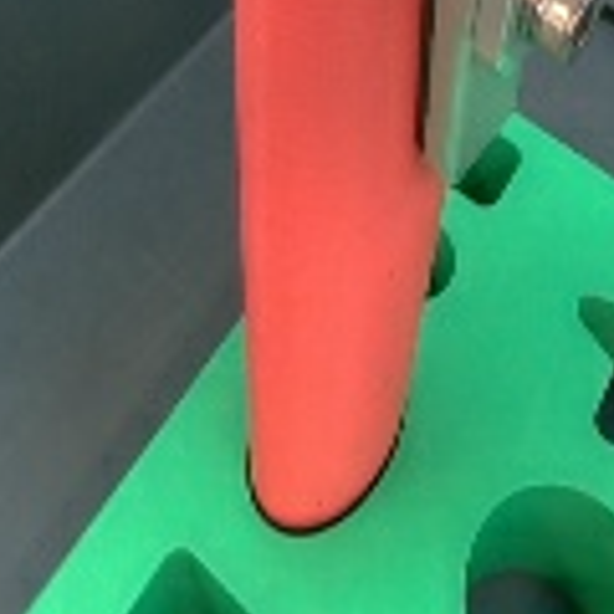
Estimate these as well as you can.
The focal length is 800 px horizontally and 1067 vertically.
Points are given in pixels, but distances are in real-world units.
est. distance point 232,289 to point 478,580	11.9 cm
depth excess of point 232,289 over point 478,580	5.0 cm
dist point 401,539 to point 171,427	6.7 cm
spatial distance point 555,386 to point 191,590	11.3 cm
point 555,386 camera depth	23.3 cm
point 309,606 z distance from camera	20.6 cm
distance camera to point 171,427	22.7 cm
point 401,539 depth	21.4 cm
